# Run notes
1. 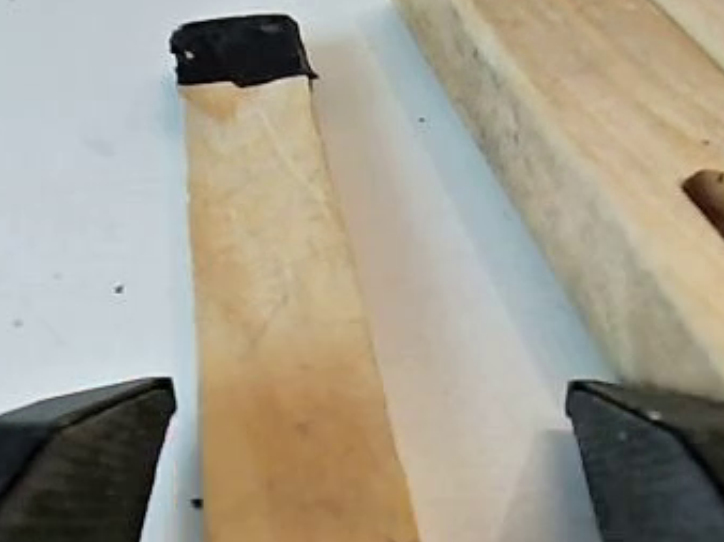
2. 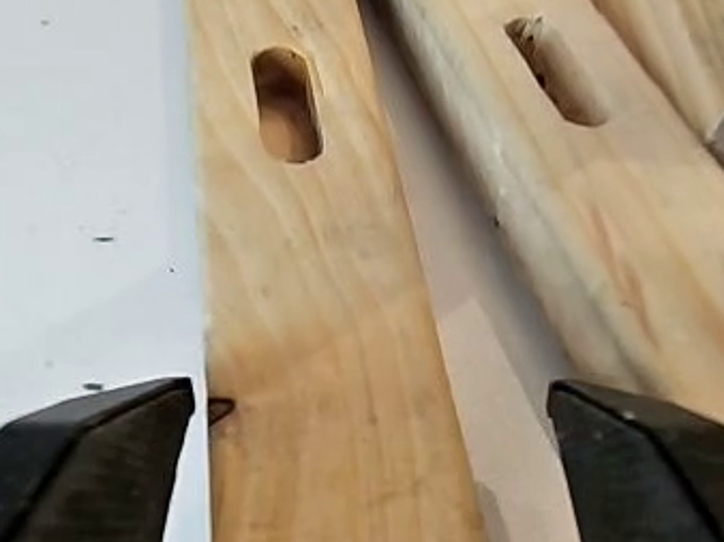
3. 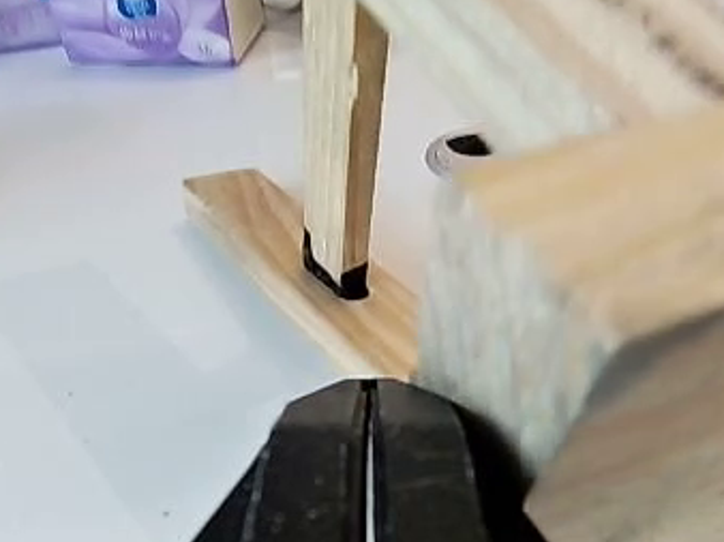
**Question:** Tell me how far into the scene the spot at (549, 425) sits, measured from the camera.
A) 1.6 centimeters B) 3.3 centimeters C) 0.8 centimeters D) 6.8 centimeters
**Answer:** D

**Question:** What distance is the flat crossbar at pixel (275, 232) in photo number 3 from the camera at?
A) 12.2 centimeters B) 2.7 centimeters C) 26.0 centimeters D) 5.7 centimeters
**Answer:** C

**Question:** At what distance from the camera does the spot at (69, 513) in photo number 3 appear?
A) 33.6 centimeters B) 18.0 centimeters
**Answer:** B

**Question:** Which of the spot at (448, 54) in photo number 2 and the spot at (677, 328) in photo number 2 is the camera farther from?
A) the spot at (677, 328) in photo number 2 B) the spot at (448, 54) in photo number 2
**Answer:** B

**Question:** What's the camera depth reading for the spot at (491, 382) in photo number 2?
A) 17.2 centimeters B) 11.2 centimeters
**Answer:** B

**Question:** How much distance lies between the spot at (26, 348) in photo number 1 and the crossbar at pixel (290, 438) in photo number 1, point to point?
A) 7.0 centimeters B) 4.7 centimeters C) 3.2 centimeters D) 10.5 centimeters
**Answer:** B

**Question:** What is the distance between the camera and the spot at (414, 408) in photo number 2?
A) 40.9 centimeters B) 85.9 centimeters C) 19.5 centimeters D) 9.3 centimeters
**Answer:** D

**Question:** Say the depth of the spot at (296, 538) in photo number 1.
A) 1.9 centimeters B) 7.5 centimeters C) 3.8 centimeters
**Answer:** B

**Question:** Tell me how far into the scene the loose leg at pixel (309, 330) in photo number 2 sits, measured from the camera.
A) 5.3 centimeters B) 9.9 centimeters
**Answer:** B

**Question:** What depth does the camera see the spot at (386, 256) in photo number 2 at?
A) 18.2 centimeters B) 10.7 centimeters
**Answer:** B

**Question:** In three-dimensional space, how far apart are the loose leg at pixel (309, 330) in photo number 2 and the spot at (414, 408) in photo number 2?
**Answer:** 2.0 centimeters

